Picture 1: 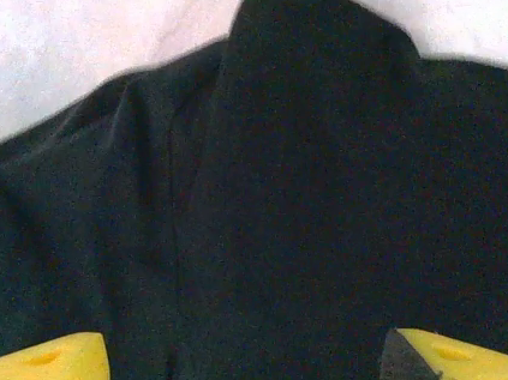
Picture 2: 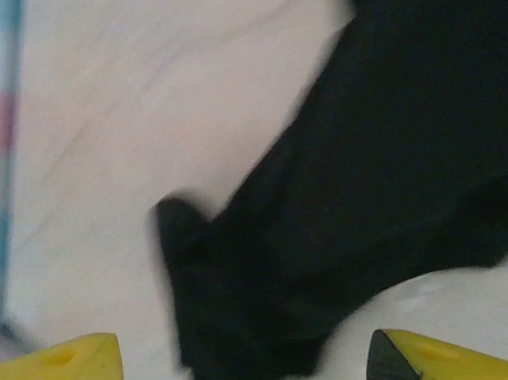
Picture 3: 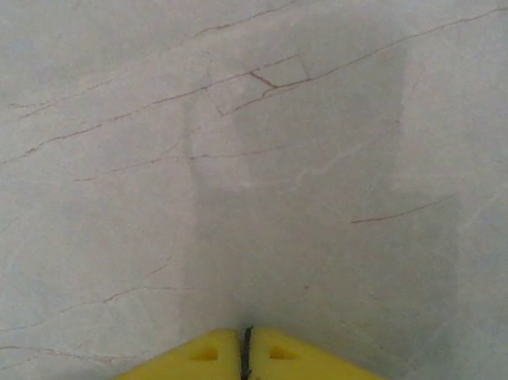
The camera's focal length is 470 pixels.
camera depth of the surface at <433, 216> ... 8.6 centimeters.
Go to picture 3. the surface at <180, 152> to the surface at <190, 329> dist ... 3.7 centimeters.
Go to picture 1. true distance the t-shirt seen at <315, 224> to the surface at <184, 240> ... 6.7 centimeters.
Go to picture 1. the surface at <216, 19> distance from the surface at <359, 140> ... 9.5 centimeters.
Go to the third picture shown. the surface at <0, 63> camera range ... 8.9 centimeters.
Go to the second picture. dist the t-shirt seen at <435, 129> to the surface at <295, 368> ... 17.1 centimeters.
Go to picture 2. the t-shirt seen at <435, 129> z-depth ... 22.6 centimeters.
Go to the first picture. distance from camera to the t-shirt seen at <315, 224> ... 19.6 centimeters.
